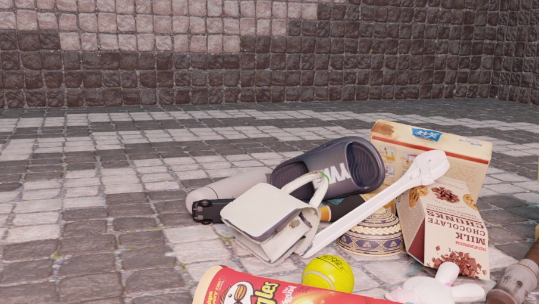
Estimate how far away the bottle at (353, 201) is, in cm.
97.1
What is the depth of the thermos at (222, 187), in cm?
109.2
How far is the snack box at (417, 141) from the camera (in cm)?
99.7
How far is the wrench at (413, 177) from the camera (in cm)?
83.6
